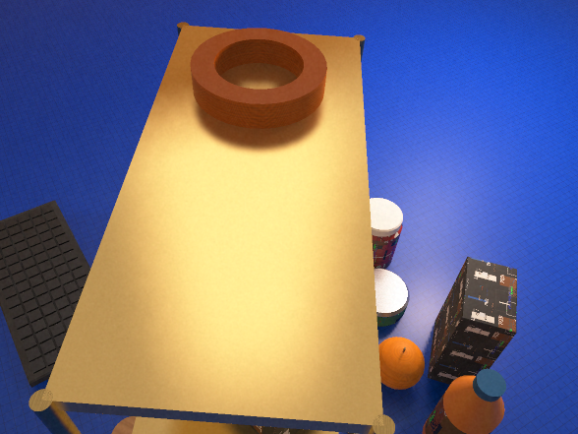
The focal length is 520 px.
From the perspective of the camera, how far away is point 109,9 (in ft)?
4.37

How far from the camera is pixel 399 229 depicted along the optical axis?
2.525ft

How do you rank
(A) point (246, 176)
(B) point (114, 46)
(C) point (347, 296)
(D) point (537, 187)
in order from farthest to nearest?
(B) point (114, 46)
(D) point (537, 187)
(A) point (246, 176)
(C) point (347, 296)

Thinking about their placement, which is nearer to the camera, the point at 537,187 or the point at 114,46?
the point at 537,187

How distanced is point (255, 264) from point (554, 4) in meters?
1.50

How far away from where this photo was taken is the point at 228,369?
0.28m

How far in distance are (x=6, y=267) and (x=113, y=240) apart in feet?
1.77

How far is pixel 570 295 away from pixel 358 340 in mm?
650

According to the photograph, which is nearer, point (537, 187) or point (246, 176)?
point (246, 176)

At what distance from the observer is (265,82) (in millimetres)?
465

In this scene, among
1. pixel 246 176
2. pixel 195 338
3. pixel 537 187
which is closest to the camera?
pixel 195 338

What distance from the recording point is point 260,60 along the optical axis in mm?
483

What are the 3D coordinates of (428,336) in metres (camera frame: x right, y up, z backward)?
(0.201, -0.172, -0.751)

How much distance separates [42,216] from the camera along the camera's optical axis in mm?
848

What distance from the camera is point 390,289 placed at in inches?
29.89

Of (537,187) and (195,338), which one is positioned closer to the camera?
(195,338)

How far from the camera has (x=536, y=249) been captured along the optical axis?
86.9cm

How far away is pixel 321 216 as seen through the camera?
0.36 m

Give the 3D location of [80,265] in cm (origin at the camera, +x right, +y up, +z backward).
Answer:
(-31.5, -7.3, -78.4)

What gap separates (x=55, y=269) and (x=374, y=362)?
0.63 m

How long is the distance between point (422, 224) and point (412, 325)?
20.2 cm

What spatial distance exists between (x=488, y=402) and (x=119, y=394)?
0.41 meters

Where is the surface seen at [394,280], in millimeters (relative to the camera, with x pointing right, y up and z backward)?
(156, -95, -770)
